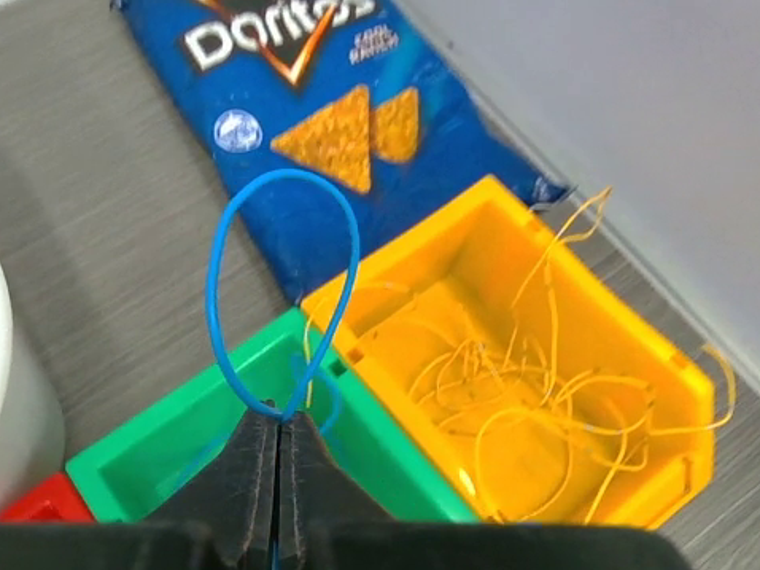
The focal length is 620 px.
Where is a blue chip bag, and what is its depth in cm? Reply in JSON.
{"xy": [296, 67], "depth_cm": 39.6}
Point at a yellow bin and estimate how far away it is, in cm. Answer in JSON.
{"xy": [539, 394], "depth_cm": 34.1}
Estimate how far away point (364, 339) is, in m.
0.349
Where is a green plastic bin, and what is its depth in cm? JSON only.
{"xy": [137, 465], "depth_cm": 27.6}
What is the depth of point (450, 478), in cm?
25.1
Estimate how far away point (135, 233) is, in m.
0.382
